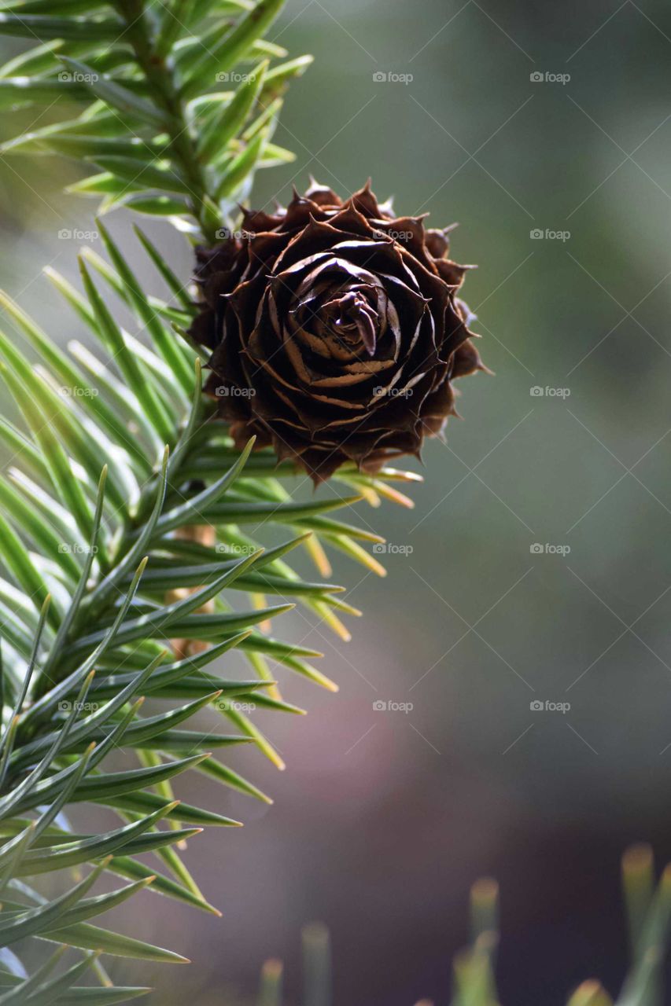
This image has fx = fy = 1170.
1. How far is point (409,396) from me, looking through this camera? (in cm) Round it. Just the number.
14
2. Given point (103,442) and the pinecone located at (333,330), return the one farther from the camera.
point (103,442)
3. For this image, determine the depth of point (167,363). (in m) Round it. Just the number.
0.16
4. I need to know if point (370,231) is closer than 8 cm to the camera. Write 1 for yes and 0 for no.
0
